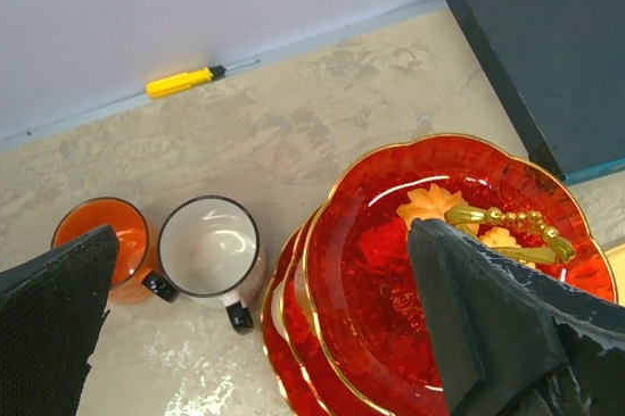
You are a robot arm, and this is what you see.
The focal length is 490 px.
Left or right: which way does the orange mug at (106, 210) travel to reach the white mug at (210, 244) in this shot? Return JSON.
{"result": "right"}

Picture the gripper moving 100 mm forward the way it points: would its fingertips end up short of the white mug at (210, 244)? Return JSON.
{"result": true}

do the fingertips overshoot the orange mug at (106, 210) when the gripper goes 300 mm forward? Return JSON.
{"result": true}

